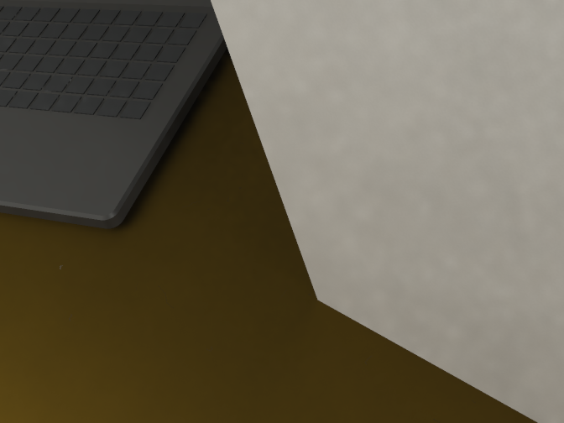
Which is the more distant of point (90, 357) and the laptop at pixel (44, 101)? The laptop at pixel (44, 101).
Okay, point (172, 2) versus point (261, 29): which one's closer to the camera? Point (261, 29).
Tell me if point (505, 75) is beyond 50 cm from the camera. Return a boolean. False
